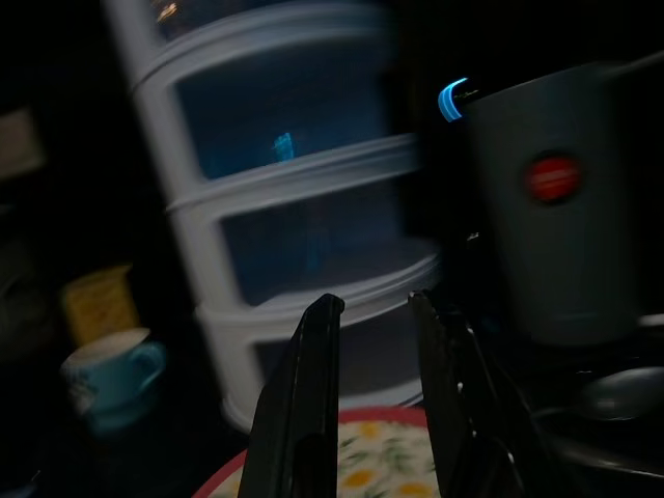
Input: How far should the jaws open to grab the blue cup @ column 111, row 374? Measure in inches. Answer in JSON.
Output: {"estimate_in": 4}
